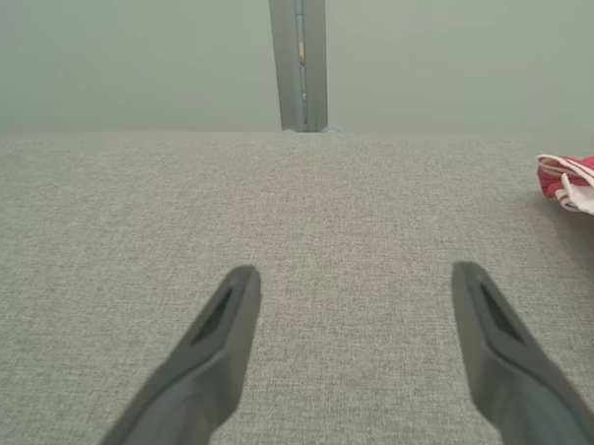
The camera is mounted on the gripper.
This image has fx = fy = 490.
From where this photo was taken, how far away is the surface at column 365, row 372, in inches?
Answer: 8.3 in
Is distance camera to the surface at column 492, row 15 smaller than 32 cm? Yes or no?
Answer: no
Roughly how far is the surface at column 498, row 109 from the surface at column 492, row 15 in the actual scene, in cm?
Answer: 14.0 cm
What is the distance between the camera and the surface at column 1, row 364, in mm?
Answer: 230 mm
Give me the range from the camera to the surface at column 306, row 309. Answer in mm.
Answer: 244 mm
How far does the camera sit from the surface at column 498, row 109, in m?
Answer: 0.735 m
